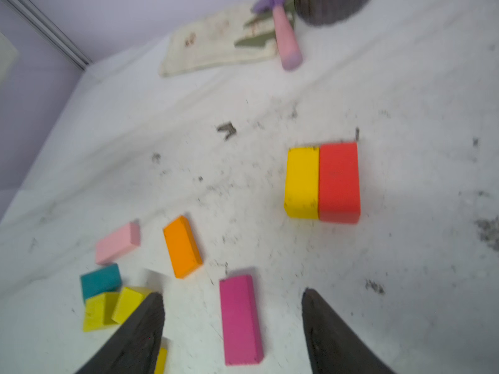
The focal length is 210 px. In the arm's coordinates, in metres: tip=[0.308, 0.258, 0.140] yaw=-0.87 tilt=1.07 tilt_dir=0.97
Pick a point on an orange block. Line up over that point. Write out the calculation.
Orange block: at (184, 255)
Where the gripper would land: (285, 307)
Offset right in the image: about -0.095 m
Offset up in the image: about 0.047 m
Image right, in the arm's axes = (cos(yaw), sin(yaw)) = (cos(-0.87), sin(-0.87)) = (0.645, -0.764)
Image up, in the arm's axes = (-sin(yaw), cos(yaw)) = (0.764, 0.645)
Move = offset right * image right + offset up * image up = -0.095 * (0.645, -0.764) + 0.047 * (0.764, 0.645) = (-0.025, 0.103) m
Target = tip + move = (0.308, 0.258) + (-0.025, 0.103) = (0.283, 0.361) m
Distance to move = sqrt((-0.025)^2 + 0.103^2) = 0.106 m
Lined up before moving (within 0.02 m)? 0.106 >= 0.02, so no
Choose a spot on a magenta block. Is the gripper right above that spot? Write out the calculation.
Magenta block: at (243, 344)
Where the gripper would land: (285, 307)
Offset right in the image: about -0.035 m
Offset up in the image: about -0.024 m
Image right, in the arm's axes = (cos(yaw), sin(yaw)) = (cos(-0.87), sin(-0.87)) = (0.645, -0.764)
Image up, in the arm's axes = (-sin(yaw), cos(yaw)) = (0.764, 0.645)
Move = offset right * image right + offset up * image up = -0.035 * (0.645, -0.764) + (-0.024) * (0.764, 0.645) = (-0.041, 0.011) m
Target = tip + move = (0.308, 0.258) + (-0.041, 0.011) = (0.267, 0.269) m
Distance to move = sqrt((-0.041)^2 + 0.011^2) = 0.042 m
Lined up (within 0.02 m)? 0.042 >= 0.02, so no
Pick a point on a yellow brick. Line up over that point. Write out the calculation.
Yellow brick: at (301, 199)
Where the gripper would land: (285, 307)
Offset right in the image: about 0.033 m
Offset up in the image: about 0.074 m
Image right, in the arm's axes = (cos(yaw), sin(yaw)) = (cos(-0.87), sin(-0.87)) = (0.645, -0.764)
Image up, in the arm's axes = (-sin(yaw), cos(yaw)) = (0.764, 0.645)
Move = offset right * image right + offset up * image up = 0.033 * (0.645, -0.764) + 0.074 * (0.764, 0.645) = (0.078, 0.023) m
Target = tip + move = (0.308, 0.258) + (0.078, 0.023) = (0.386, 0.281) m
Distance to move = sqrt(0.078^2 + 0.023^2) = 0.081 m
Lined up before moving (within 0.02 m)? 0.081 >= 0.02, so no
